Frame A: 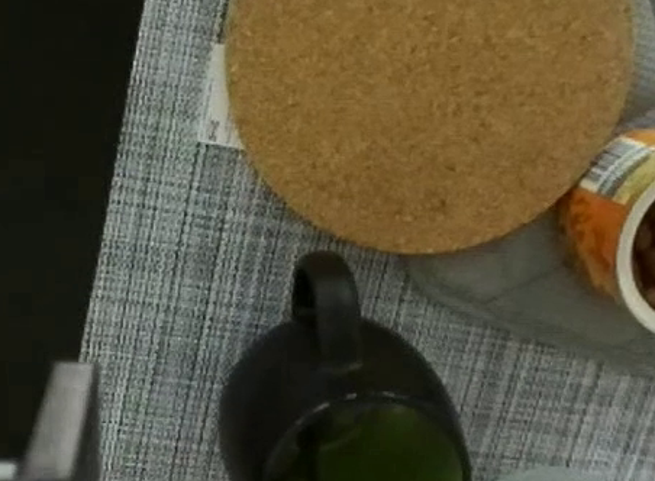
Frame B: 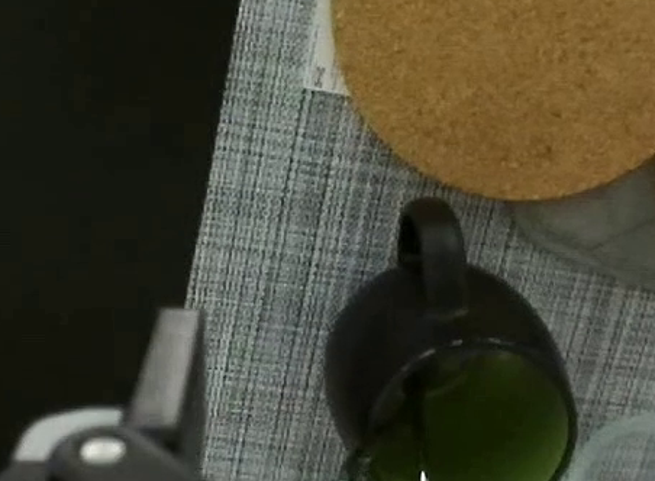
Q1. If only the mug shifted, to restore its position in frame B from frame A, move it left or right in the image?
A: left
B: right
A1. B

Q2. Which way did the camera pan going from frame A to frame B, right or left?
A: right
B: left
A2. B

